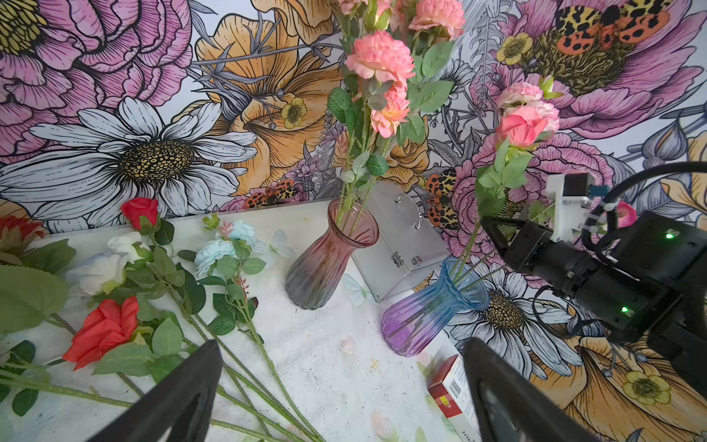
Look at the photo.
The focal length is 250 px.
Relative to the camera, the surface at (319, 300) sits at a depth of 49 centimeters.
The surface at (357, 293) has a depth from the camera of 61 centimeters.
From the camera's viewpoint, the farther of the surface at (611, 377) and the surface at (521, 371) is the surface at (521, 371).
